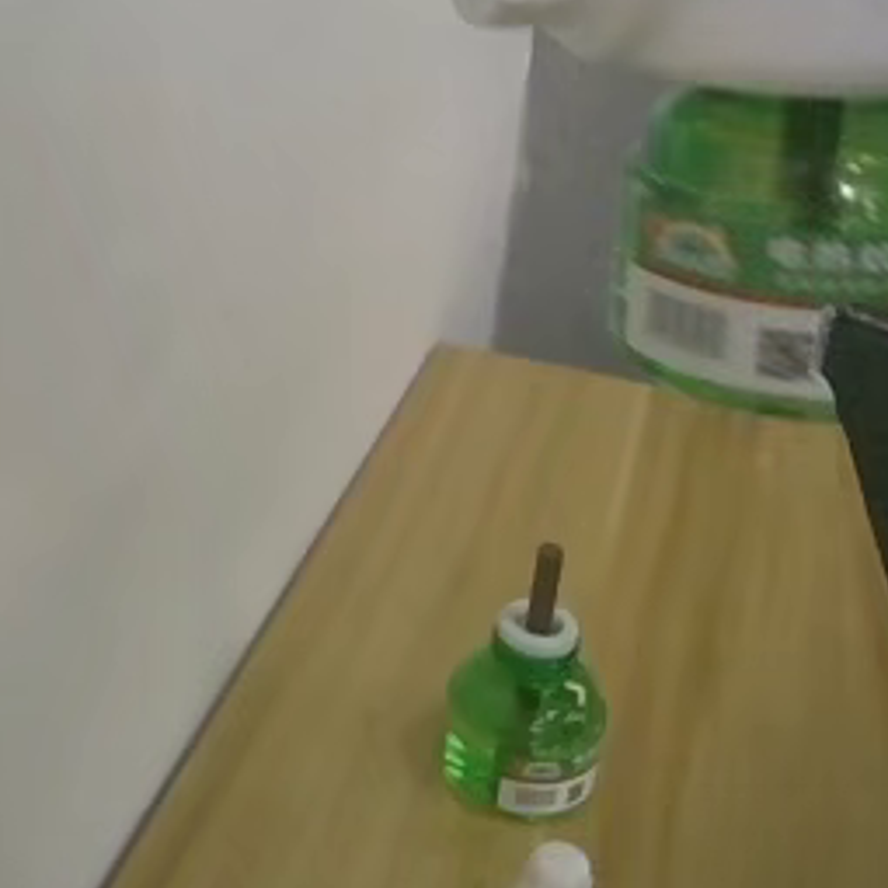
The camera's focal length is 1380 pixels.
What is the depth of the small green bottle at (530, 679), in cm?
35.7
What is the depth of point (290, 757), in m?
0.383
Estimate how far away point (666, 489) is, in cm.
52.0
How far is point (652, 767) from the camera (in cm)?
38.5
